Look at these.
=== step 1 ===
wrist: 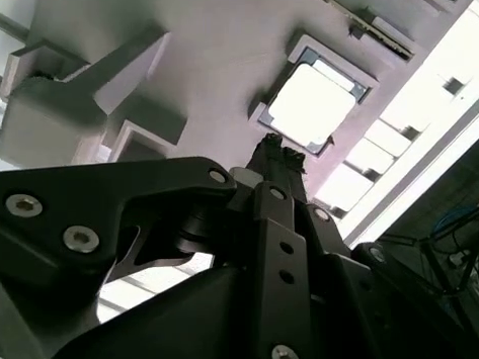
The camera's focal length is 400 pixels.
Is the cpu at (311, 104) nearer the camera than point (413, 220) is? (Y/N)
Y
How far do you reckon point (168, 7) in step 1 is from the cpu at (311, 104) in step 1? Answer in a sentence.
Point (168, 7) in step 1 and the cpu at (311, 104) in step 1 sit about 103 mm from each other.
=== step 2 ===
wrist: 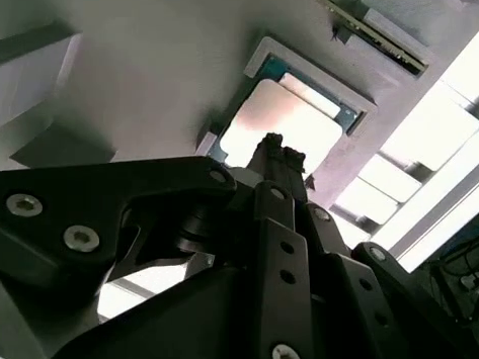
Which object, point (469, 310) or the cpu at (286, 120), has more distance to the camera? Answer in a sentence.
Measured from the camera, the farther of point (469, 310) and the cpu at (286, 120) is point (469, 310).
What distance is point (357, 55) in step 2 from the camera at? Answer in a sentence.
Point (357, 55) in step 2 sits 170 mm from the camera.
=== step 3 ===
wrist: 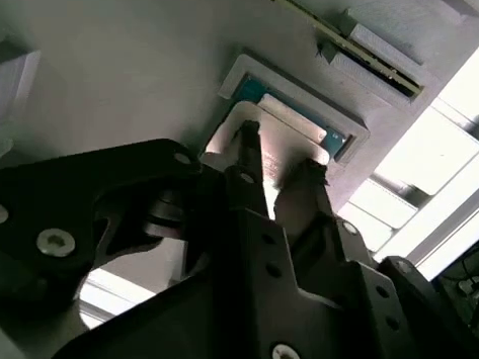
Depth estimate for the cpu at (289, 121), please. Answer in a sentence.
Measured from the camera, the cpu at (289, 121) is 154 mm away.
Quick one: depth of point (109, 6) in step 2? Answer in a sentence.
From the lens, point (109, 6) in step 2 is about 169 mm away.
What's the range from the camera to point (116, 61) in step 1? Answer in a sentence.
Looking through the camera, point (116, 61) in step 1 is about 176 mm away.
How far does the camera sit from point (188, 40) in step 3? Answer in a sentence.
From where the picture was taken, point (188, 40) in step 3 is about 152 mm away.
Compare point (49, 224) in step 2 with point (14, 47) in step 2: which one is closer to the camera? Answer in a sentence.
Comparing point (49, 224) in step 2 with point (14, 47) in step 2, the nearer to the camera is point (49, 224) in step 2.
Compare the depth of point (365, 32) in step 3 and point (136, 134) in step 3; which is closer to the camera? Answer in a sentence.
For point (365, 32) in step 3 versus point (136, 134) in step 3, closer to the camera is point (365, 32) in step 3.
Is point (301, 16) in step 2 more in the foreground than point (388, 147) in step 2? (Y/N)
Y
